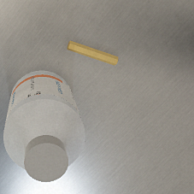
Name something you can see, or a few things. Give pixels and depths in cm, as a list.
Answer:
- bottle (43, 126): 23.4 cm

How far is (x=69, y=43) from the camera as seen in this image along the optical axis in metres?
0.323

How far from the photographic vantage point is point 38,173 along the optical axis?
0.221 m

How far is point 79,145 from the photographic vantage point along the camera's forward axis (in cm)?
25.6

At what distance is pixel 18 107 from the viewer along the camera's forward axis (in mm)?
247
